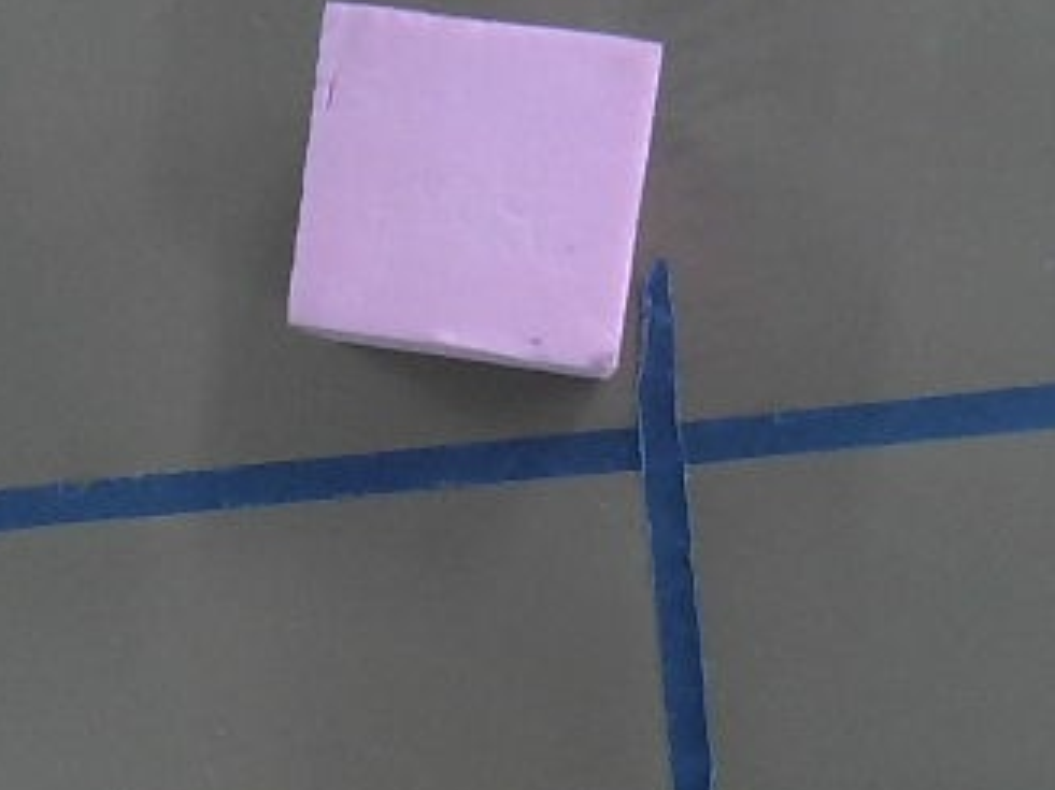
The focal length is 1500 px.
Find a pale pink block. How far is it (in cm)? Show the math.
Position in the image: (479, 149)
Edges: (306, 164), (635, 210)
Size in pixels = sqrt((635 - 306)**2 + (210 - 164)**2) = 332 px
True size ~ 6.0 cm
Depth = focal length * true size / size in pixels = 1500 * 6.0 / 332 = 27.1 cm
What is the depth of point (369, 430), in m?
0.34
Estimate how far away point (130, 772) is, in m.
0.35
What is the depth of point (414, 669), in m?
0.34
